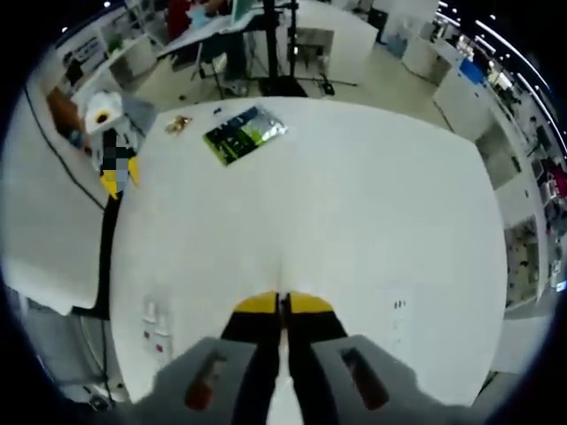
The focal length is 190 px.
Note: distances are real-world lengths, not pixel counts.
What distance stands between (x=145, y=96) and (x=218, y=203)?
253.1cm

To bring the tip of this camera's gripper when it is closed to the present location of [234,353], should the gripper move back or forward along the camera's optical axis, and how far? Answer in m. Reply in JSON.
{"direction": "back", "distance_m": 0.079}

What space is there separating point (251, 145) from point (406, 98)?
224.5 centimetres

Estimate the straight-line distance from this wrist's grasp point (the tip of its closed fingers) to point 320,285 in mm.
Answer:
158

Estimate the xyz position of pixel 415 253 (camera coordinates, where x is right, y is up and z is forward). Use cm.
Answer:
(24.9, -8.2, 28.1)

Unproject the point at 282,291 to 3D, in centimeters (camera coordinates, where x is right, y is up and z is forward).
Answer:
(-0.4, -12.4, 26.3)

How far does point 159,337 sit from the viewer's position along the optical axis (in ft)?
0.656

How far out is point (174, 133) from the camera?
1.223ft

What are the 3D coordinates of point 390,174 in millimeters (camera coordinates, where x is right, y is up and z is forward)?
(219, 74, 337)

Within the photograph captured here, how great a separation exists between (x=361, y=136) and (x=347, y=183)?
137 millimetres

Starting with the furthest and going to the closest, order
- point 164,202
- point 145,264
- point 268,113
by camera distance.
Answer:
point 268,113, point 164,202, point 145,264

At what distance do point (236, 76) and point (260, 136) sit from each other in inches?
65.70

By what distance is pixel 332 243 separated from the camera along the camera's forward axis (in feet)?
0.951

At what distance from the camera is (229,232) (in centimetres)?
29.5

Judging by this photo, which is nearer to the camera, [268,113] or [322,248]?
[322,248]

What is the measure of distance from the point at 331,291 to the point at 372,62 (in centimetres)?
303.5

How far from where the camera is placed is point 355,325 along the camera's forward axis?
0.796 feet

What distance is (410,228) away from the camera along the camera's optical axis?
0.977 ft

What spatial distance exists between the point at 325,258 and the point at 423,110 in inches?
92.30

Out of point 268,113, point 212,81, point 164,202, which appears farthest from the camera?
point 212,81

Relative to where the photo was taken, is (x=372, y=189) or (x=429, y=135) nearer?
(x=372, y=189)

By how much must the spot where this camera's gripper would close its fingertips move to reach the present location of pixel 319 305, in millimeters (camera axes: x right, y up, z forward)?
(7, 5, -40)

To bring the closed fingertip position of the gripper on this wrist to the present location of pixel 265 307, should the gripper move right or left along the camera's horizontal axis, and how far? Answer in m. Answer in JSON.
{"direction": "left", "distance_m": 0.022}

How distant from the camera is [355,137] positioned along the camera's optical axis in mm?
368

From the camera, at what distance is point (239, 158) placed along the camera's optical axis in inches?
13.49

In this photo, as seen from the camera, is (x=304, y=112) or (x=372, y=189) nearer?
(x=372, y=189)

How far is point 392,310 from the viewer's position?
24.8 cm
